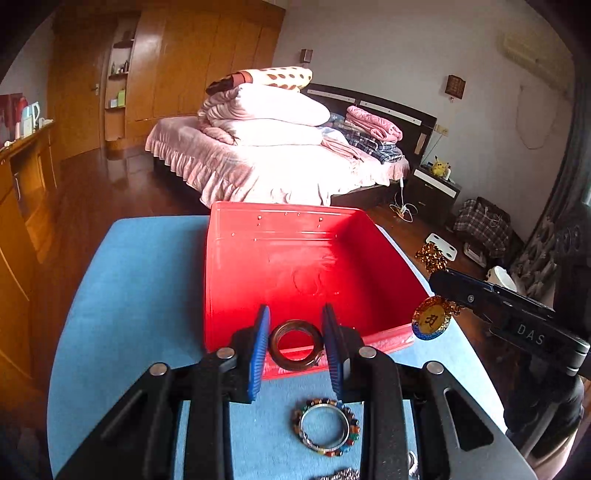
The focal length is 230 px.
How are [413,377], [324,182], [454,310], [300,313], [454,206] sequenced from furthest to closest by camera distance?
[454,206]
[324,182]
[300,313]
[454,310]
[413,377]

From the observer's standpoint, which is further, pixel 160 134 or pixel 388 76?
pixel 388 76

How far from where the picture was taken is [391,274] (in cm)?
30.7

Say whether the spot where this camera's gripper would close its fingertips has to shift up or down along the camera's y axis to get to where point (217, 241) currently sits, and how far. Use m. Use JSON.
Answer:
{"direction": "up", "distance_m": 0.050}

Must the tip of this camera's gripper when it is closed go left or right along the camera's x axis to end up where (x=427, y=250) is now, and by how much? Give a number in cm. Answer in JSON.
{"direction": "right", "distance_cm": 10.6}

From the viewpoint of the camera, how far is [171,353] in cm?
19.1

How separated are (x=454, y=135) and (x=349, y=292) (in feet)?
7.941

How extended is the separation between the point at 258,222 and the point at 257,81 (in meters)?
0.904

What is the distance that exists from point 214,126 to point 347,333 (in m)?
1.256

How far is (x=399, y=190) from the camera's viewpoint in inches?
77.86

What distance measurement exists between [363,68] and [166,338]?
10.140ft

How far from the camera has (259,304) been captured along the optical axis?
0.269m

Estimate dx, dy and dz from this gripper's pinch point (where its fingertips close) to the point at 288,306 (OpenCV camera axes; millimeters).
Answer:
(-9, 33, 146)

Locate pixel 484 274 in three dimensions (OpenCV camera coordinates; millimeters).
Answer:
(1636, 202, 1460)

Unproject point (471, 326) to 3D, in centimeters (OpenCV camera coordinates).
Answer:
(106.0, 45.0, 101.2)

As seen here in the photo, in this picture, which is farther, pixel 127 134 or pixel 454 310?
pixel 127 134

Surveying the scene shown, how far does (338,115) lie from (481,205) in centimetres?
180.2

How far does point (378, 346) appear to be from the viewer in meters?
0.209

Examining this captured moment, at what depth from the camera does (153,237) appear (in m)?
0.314

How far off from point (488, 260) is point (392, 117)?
180.0 centimetres

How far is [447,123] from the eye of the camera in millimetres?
1673

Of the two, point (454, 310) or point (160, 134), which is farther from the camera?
point (160, 134)

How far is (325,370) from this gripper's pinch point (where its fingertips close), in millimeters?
129

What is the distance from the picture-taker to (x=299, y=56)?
245.8cm

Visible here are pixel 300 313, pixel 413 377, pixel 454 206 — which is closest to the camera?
pixel 413 377

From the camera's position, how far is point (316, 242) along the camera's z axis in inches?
15.34

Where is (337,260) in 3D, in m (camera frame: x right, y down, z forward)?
(0.068, 0.015, 0.365)
